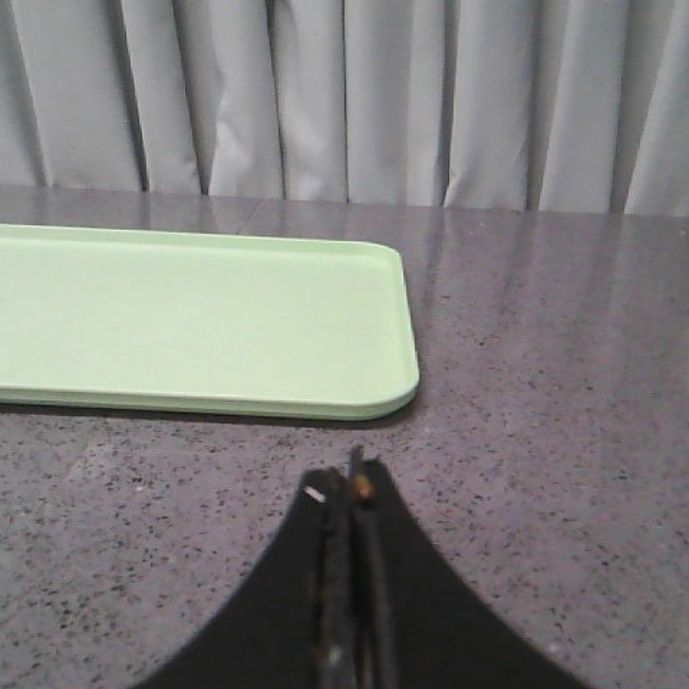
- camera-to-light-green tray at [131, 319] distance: 42 centimeters.
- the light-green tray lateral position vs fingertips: Left by 12 centimeters.
